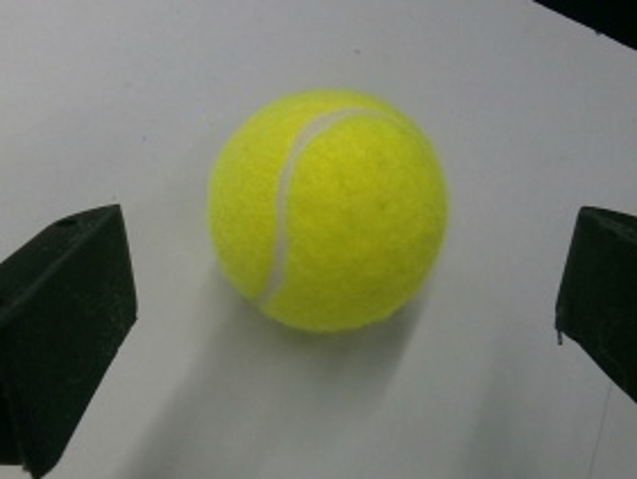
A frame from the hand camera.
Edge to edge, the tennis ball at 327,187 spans 6 cm.
